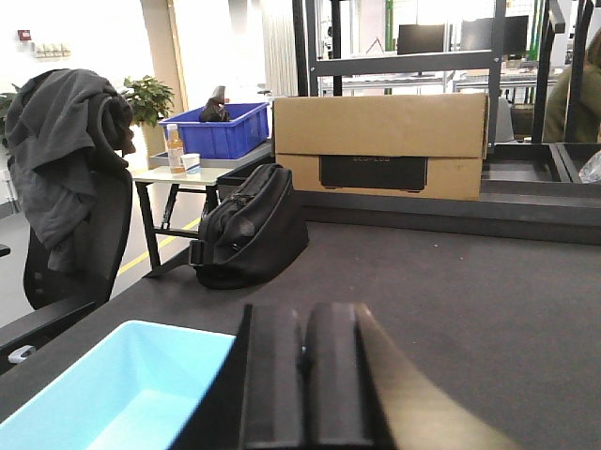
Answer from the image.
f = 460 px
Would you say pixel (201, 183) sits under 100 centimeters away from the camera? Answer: Nope
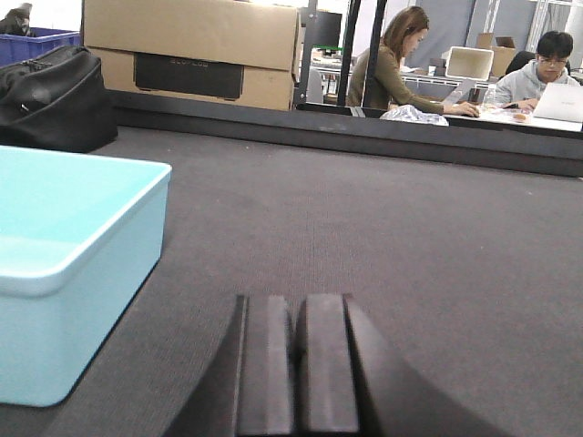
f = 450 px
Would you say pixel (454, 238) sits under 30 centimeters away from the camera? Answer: Nope
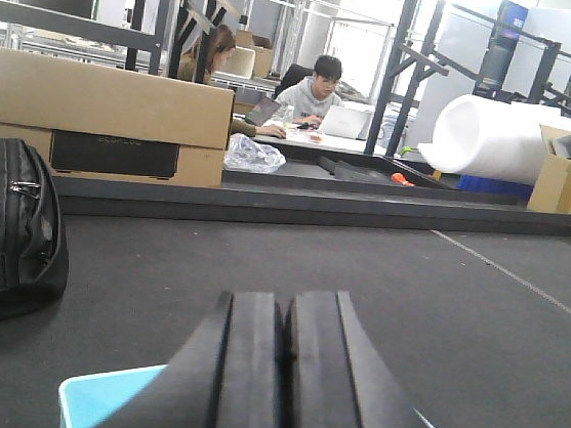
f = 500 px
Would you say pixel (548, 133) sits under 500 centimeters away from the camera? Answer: Yep
